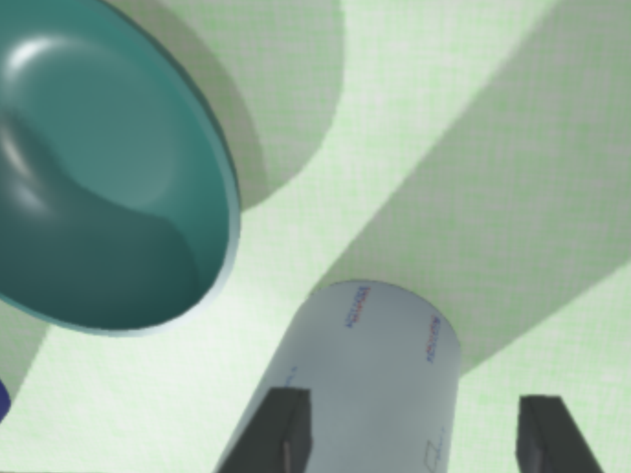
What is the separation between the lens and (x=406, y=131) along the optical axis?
17.6cm

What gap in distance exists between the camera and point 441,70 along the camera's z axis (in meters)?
0.163

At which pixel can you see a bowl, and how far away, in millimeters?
(44, 143), 213 millimeters

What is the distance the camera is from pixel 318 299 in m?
0.204

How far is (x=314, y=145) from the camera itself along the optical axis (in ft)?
0.615

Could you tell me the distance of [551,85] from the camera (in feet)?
0.511

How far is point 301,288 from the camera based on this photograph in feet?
0.719

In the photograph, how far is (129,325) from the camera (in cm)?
20.8

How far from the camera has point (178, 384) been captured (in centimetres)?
26.7

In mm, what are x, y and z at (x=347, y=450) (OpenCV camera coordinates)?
(8, 53, 143)
